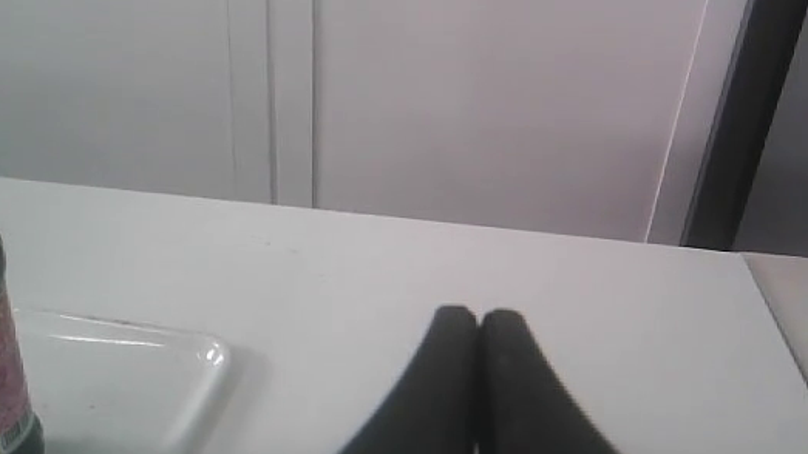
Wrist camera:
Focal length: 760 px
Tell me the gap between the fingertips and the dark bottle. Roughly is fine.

16 inches

